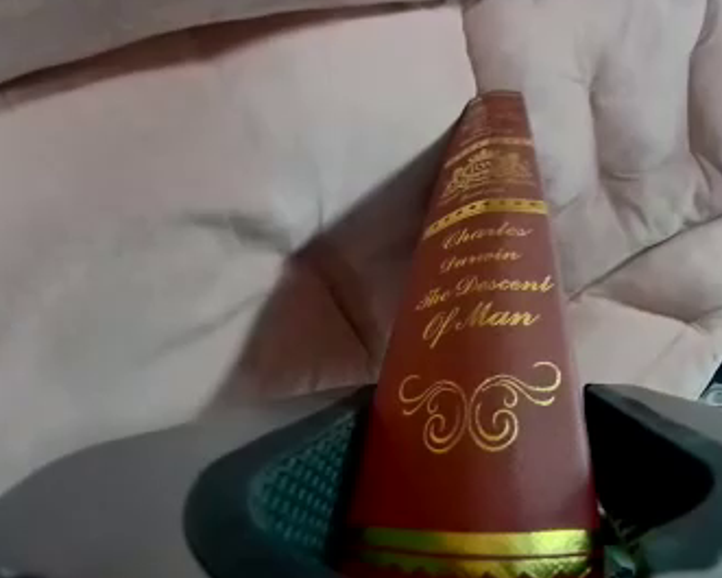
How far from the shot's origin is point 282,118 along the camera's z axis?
0.381 ft

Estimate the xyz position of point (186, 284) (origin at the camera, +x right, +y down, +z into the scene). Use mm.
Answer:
(-55, 0, 108)

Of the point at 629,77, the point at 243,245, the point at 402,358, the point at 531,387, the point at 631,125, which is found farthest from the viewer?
the point at 631,125

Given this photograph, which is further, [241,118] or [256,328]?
[256,328]

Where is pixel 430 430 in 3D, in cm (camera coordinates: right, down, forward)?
(1.4, 3.2, 7.4)

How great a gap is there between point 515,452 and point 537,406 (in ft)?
0.037

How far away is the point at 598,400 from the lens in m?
0.067

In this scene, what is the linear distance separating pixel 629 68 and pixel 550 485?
0.359 m

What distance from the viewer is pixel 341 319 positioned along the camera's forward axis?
0.220 metres

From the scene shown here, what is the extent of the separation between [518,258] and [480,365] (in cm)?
3.5

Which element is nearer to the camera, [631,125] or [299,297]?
[299,297]

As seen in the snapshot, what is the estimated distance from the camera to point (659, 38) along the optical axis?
0.170 metres

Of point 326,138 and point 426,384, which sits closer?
point 426,384

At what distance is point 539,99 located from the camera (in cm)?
22.5

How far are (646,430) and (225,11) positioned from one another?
0.456 feet

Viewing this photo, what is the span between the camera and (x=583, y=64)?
0.207 meters

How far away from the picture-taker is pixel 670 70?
0.192 meters

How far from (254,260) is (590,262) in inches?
14.00

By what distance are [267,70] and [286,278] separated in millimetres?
88

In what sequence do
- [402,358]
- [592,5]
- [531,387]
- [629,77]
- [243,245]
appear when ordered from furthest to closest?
[629,77] → [592,5] → [243,245] → [402,358] → [531,387]

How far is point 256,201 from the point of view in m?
0.121

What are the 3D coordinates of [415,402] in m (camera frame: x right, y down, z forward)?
(0.012, 0.028, 0.080)

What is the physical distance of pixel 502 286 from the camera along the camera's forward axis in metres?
0.085
